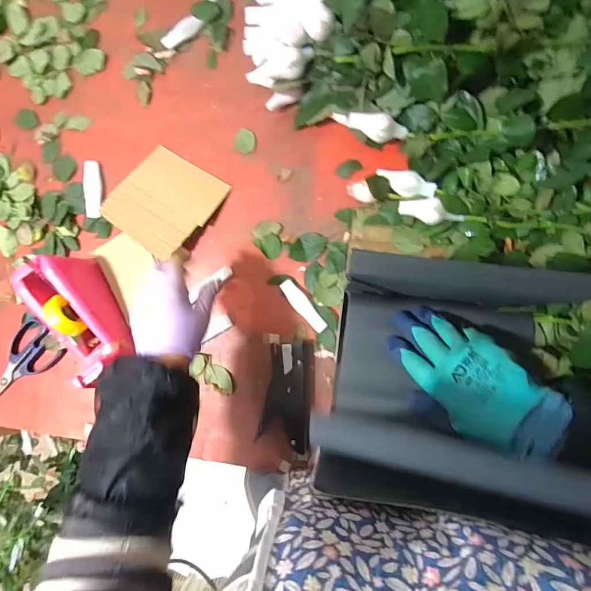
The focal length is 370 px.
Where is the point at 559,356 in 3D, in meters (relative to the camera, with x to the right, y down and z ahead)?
(0.284, 0.065, 0.403)

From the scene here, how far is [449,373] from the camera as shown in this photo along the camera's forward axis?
36.6 cm

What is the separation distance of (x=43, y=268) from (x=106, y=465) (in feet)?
0.972

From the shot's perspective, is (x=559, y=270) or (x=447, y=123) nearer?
(x=559, y=270)

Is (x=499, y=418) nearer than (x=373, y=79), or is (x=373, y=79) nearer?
(x=499, y=418)

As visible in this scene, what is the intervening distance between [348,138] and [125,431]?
0.472 m

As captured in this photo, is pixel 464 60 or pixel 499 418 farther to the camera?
pixel 464 60

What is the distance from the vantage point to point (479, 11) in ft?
1.424

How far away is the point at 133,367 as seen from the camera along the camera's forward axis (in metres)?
0.356

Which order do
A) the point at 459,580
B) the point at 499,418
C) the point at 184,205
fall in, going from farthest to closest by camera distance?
the point at 184,205 > the point at 499,418 > the point at 459,580

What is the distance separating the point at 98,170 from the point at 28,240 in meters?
0.163

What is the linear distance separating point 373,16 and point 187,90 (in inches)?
11.60

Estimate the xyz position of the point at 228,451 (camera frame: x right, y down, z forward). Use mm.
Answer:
(-97, 225, 543)

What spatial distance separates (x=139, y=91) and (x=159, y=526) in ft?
1.975

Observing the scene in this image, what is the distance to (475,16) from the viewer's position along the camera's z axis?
0.432m

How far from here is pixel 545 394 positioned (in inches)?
12.79

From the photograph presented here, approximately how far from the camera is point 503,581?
20.2 cm

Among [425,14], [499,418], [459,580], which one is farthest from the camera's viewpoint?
[425,14]

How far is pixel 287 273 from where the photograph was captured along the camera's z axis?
1.789 ft

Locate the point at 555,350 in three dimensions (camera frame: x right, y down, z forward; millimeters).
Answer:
(284, 60, 409)

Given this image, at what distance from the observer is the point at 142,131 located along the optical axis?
0.592m

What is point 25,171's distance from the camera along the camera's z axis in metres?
0.615

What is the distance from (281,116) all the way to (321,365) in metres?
0.373
